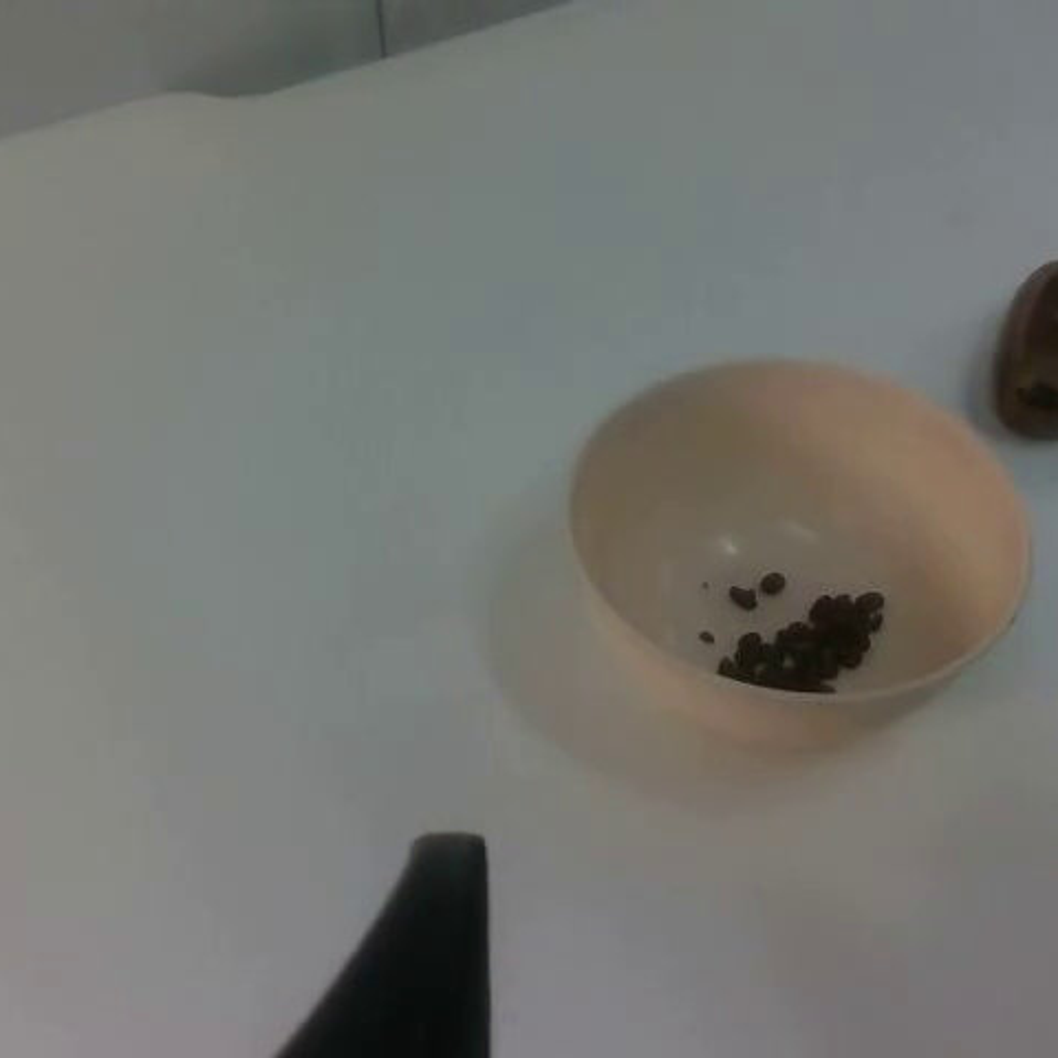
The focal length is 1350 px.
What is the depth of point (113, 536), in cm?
52.1
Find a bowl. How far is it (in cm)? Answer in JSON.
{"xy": [821, 474], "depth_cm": 49.2}
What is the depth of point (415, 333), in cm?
59.6
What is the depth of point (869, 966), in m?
0.404
